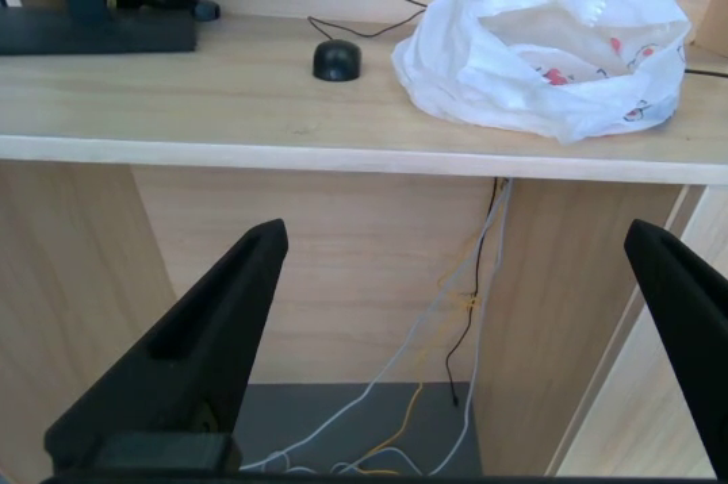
Pretend the robot grabs the bag @ <609, 61> and brings it to the black mouse. Does the gripper carry it left or right in the frame?

Left

For grasp planning: is the width of the black mouse less than 0.03 metres? Answer yes or no.

No

